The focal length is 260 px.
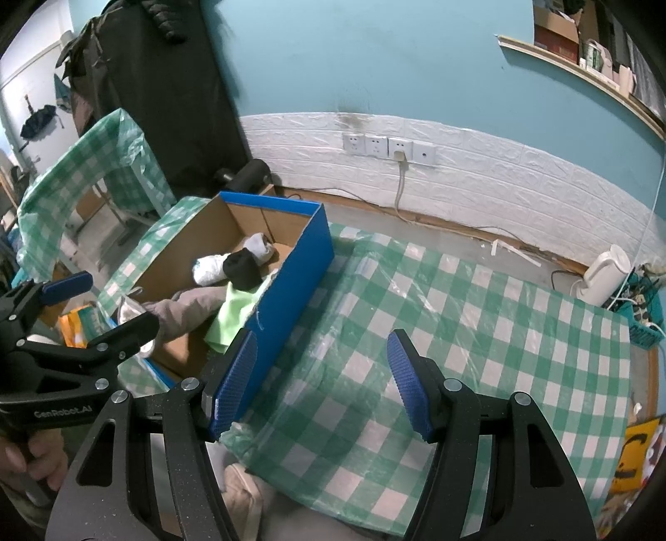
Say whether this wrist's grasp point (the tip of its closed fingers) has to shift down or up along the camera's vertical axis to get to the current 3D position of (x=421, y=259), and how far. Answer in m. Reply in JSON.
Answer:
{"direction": "up", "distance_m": 0.052}

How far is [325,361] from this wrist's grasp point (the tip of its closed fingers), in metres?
0.188

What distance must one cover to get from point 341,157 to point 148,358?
0.863 meters

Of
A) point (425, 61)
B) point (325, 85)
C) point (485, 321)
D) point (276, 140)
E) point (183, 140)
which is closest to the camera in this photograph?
point (485, 321)

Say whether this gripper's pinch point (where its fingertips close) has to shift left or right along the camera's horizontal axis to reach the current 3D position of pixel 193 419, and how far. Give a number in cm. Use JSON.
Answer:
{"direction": "left", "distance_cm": 4.0}

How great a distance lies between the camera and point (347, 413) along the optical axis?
26.5 centimetres

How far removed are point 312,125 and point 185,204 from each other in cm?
52.4

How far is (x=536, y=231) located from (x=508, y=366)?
70.4 centimetres

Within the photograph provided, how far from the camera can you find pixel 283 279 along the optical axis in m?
0.282

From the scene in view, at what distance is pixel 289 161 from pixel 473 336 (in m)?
0.957

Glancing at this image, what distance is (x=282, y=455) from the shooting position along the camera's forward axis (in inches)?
9.17

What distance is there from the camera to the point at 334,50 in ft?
1.805

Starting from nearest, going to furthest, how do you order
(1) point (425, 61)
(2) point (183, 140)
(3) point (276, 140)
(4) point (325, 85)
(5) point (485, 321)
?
(5) point (485, 321)
(1) point (425, 61)
(4) point (325, 85)
(2) point (183, 140)
(3) point (276, 140)

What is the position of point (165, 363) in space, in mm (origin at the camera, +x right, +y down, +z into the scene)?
(-218, 128, 290)

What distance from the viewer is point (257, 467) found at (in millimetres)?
223

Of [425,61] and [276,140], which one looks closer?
[425,61]

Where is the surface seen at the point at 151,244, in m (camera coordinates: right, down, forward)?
(-0.404, -0.060, 0.506)

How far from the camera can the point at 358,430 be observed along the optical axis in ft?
0.825

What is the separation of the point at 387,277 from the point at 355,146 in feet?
2.048

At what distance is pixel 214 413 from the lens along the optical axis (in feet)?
0.212

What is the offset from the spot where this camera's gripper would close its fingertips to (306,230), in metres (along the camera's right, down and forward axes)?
(-0.021, -0.084, 0.177)

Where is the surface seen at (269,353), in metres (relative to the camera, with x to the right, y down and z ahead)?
(-0.065, 0.101, 0.298)

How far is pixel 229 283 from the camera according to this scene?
1.259ft

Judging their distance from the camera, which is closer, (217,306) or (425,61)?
(217,306)

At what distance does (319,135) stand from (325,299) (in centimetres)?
70.9

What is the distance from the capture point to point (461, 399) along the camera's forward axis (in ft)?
0.214

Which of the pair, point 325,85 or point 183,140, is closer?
point 325,85
